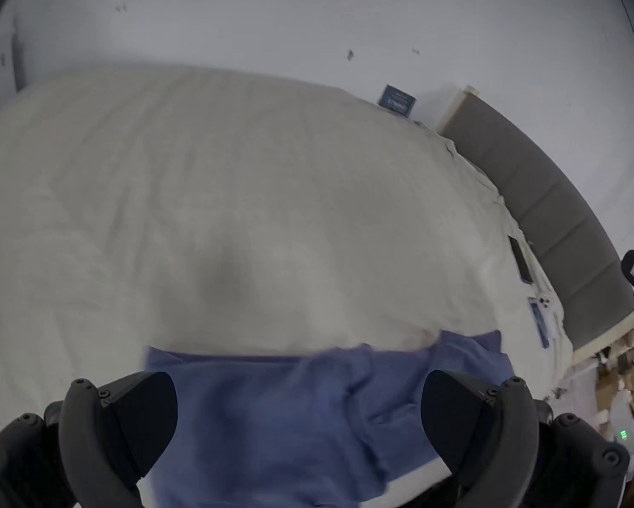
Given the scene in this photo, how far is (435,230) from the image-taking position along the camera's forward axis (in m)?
0.46

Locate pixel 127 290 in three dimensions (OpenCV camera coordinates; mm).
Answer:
(-194, 38, 194)

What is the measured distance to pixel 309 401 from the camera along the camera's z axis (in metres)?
0.19

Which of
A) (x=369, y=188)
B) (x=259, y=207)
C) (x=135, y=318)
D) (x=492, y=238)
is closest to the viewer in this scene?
(x=135, y=318)

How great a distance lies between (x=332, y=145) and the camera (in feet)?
1.65

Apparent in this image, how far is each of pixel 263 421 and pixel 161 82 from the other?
812 mm

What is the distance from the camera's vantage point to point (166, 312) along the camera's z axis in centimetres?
20.2

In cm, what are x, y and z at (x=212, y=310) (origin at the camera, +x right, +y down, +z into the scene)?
(-10.5, 5.7, 22.3)

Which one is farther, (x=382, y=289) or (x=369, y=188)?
(x=369, y=188)

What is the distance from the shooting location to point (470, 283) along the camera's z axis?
0.42 metres

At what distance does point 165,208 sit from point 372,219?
1.038 feet

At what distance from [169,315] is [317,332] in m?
0.16

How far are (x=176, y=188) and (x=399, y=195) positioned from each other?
1.361 ft

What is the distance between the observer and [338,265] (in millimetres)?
317

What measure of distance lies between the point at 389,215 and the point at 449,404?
0.39m

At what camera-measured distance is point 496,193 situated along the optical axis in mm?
737

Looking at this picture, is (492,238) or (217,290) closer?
(217,290)

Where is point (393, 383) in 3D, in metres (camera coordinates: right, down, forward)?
(0.085, 0.140, 0.230)

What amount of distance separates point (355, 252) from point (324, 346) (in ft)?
0.48

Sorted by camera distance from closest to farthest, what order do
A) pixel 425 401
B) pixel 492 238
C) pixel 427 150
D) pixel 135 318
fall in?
1. pixel 425 401
2. pixel 135 318
3. pixel 492 238
4. pixel 427 150

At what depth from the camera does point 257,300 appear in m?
0.25

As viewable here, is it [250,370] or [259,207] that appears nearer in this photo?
[250,370]

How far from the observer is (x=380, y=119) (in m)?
0.79
